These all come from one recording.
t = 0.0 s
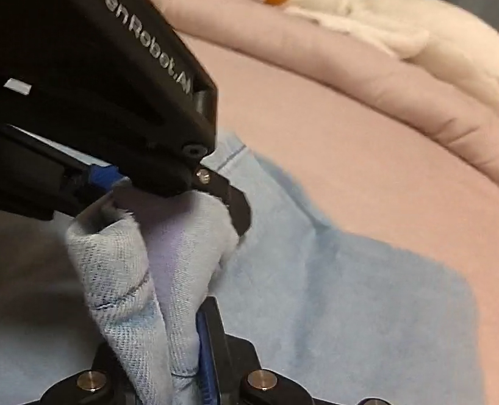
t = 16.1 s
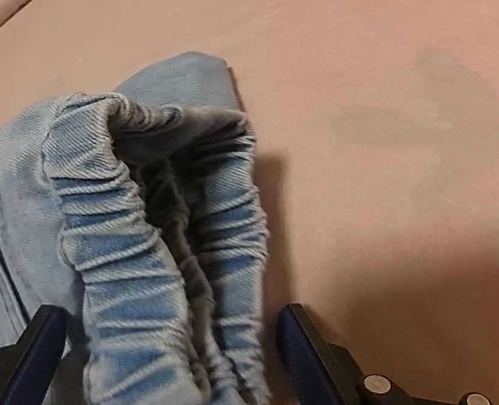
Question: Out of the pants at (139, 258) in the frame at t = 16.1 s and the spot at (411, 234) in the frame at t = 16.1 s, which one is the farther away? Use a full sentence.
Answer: Out of the pants at (139, 258) in the frame at t = 16.1 s and the spot at (411, 234) in the frame at t = 16.1 s, the one further from the camera is the spot at (411, 234) in the frame at t = 16.1 s.

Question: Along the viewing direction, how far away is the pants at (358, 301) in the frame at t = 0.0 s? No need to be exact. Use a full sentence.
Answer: The z-distance from the camera to the pants at (358, 301) in the frame at t = 0.0 s is 15 cm.

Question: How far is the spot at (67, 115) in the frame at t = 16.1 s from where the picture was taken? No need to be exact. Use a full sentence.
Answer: The z-distance from the camera to the spot at (67, 115) in the frame at t = 16.1 s is 9 cm.

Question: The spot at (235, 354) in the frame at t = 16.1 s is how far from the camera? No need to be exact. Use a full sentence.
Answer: The depth of the spot at (235, 354) in the frame at t = 16.1 s is 9 cm.

